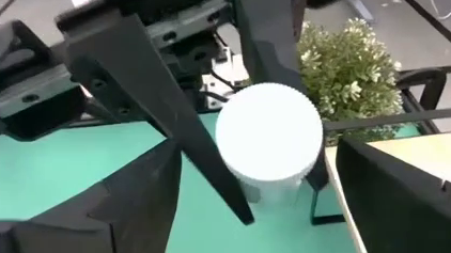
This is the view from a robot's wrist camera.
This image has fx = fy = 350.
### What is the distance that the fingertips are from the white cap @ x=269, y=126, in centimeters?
roughly 1.8 centimeters

